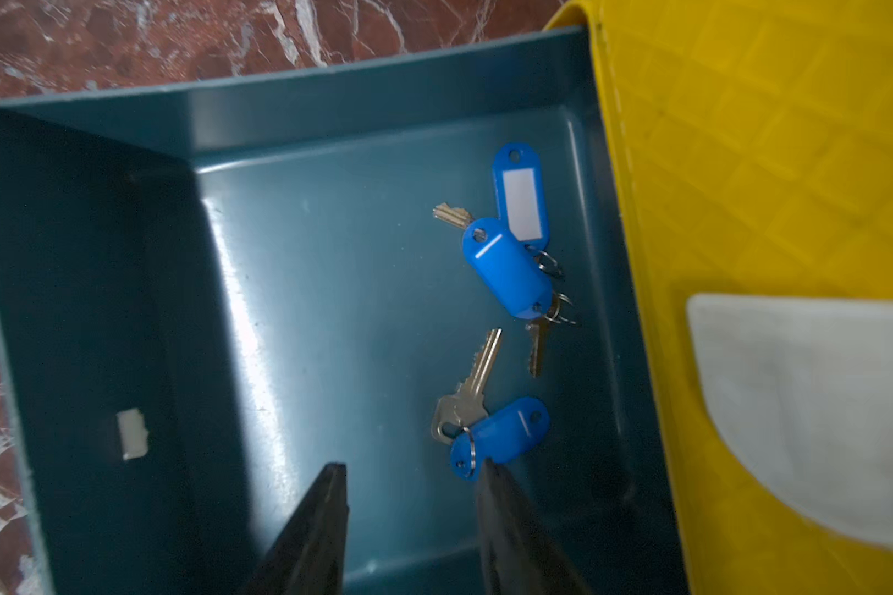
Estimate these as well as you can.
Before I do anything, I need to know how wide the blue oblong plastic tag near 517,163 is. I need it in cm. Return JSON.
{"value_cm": 2.1}

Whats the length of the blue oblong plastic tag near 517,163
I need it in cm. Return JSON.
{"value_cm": 4.4}

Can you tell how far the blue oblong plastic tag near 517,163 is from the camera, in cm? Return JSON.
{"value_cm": 16.9}

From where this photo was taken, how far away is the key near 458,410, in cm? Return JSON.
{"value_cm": 16.6}

